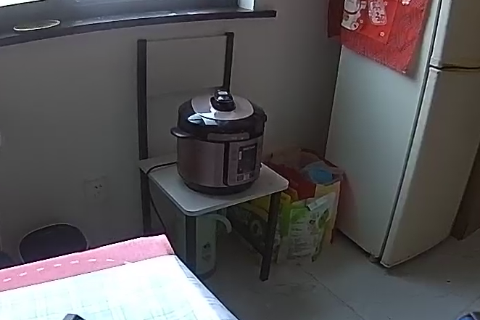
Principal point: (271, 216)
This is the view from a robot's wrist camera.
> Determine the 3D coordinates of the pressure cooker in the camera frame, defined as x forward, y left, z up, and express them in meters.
(1.244, 0.156, 0.190)
